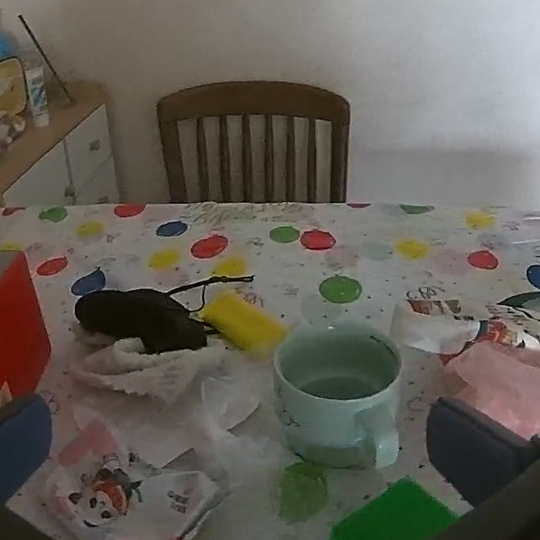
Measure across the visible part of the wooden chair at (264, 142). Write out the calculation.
Actual span ≈ 43.9 cm
Endpoints: (160, 142), (349, 142)
Apparent span = 349 − 160 = 189 px
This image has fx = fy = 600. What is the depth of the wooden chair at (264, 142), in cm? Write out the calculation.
Depth = focal length × actual span / apparent span = 600 × 43.9 / 189 = 139.4 cm
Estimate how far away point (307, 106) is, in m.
1.29
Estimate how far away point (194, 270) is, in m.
0.65
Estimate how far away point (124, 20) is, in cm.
130.6
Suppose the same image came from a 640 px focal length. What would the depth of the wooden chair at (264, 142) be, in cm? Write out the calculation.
Depth = focal length × actual span / apparent span = 640 × 43.9 / 189 = 148.7 cm
